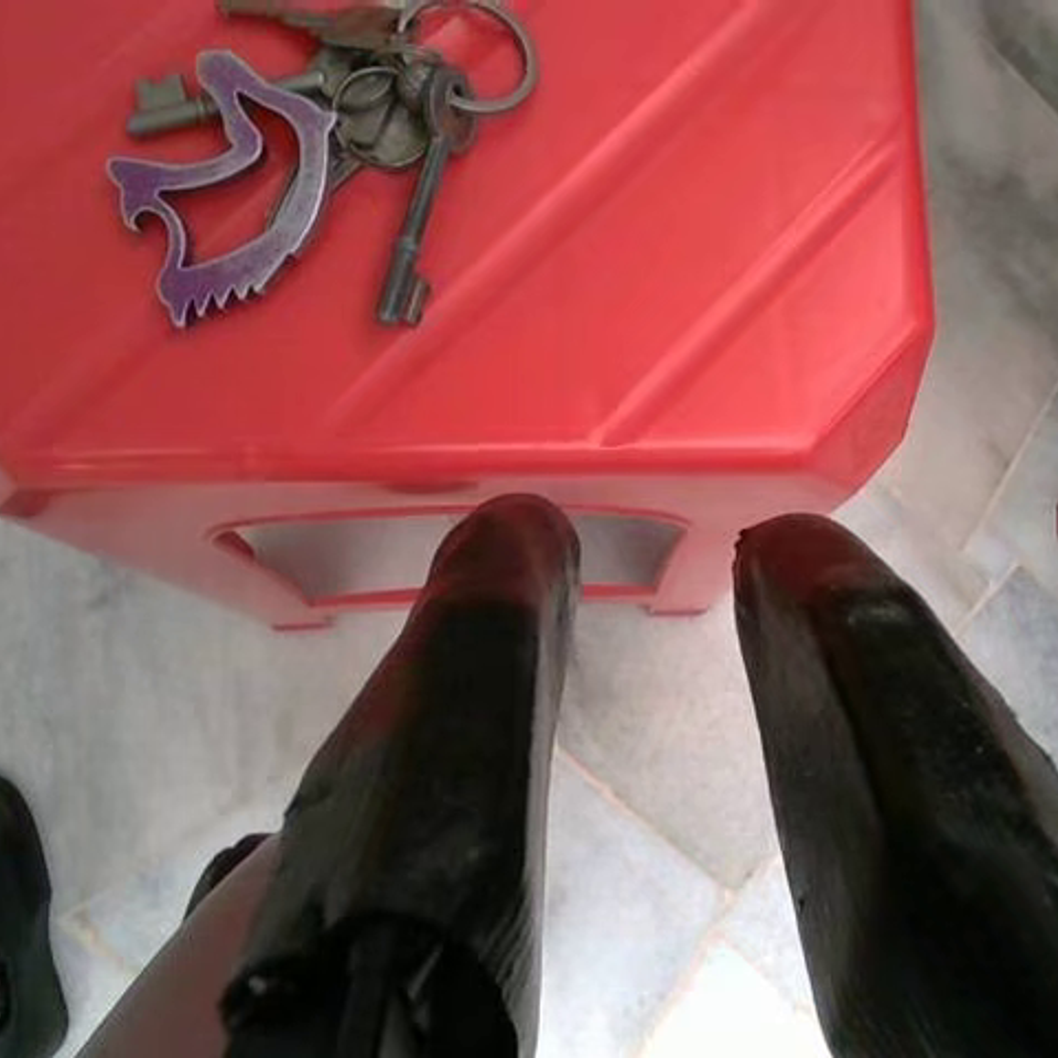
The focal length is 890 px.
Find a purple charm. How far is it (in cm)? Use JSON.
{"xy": [234, 274], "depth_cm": 20.6}
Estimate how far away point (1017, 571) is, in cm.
68.5
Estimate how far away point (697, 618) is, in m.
0.65
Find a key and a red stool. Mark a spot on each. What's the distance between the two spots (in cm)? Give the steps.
Key: pixel (450, 126), depth ≈ 21.4 cm
Red stool: pixel (675, 331), depth ≈ 21.8 cm
Difference across the image ≈ 7.3 cm
Depth difference = 21.8 - 21.4 = 0.4 cm
Total distance = √(difference across the image² + depth difference²) = √(7.3² + 0.4²) = 7.3 cm
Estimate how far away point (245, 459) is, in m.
0.21
